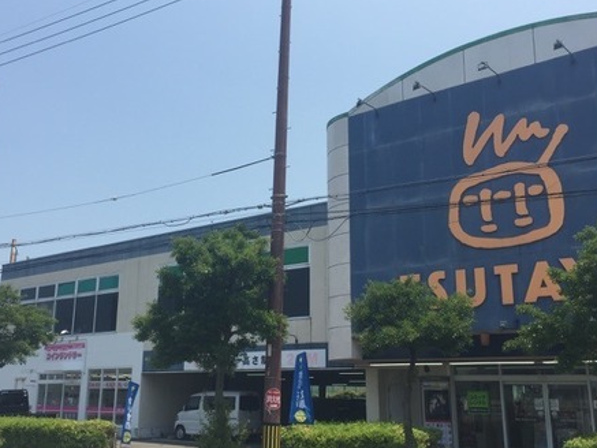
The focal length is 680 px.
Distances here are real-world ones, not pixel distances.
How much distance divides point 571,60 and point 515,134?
239 cm

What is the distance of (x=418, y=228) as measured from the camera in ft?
66.5

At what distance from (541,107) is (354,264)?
23.0 feet

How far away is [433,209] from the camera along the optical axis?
66.0 feet

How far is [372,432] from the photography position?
15646mm

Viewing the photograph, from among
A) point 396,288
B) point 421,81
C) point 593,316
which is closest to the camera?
point 593,316

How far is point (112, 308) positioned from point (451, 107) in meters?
19.3

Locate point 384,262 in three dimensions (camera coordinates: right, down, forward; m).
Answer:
(2.58, 1.17, 20.73)

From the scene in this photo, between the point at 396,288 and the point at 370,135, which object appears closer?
the point at 396,288

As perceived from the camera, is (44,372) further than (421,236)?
Yes

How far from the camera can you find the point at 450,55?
68.6ft

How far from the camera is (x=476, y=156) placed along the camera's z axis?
19595 mm

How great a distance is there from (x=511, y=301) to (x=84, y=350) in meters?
21.8

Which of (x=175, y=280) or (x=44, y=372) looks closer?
(x=175, y=280)

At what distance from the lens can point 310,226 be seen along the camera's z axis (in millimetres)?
25879

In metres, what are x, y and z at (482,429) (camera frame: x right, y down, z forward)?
(5.45, 6.08, 20.52)

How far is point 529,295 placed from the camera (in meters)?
17.9

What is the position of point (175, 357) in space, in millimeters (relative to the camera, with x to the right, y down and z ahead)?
(-2697, 2921, 14886)

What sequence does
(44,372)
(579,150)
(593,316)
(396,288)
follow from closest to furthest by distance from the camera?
(593,316) < (396,288) < (579,150) < (44,372)

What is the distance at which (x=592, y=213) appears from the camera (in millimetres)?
17522

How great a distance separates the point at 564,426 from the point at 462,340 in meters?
8.24

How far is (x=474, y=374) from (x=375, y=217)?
556cm

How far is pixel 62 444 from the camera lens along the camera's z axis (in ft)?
68.1
